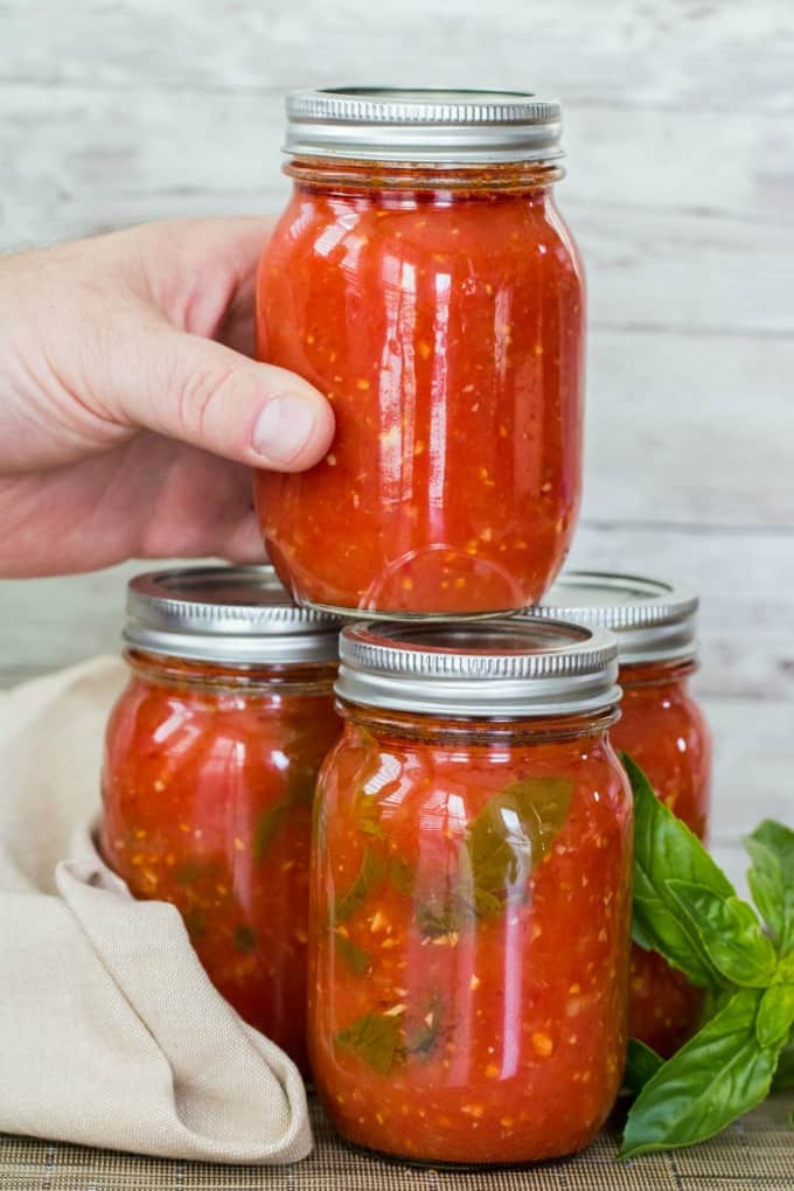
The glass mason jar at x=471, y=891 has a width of 3.1 inches.
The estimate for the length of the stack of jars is 10.4 inches.
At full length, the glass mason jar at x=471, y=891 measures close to 5.2 inches.
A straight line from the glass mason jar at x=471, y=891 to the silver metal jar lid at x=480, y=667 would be 2.2 inches long.
